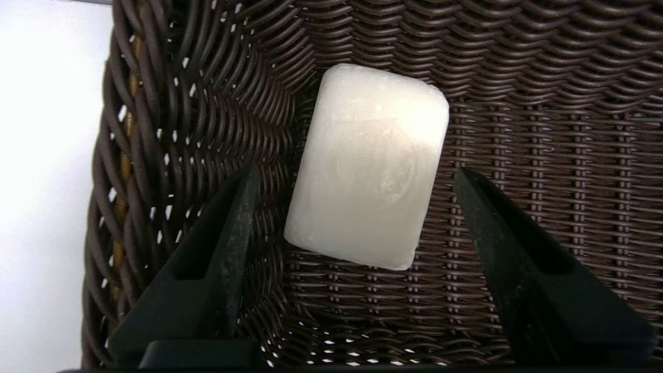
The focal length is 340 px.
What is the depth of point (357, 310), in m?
0.18
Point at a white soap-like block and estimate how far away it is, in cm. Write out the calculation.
Pixel: (369, 166)
Edge pixels: (345, 260), (392, 73)
Size in pixels = √((392 - 345)² + (260 - 73)²) = 193 px
True size ≈ 8.7 cm
Depth = focal length × true size / size in pixels = 340 × 8.7 / 193 = 15.3 cm
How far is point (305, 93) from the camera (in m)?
0.18
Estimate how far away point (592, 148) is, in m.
0.18
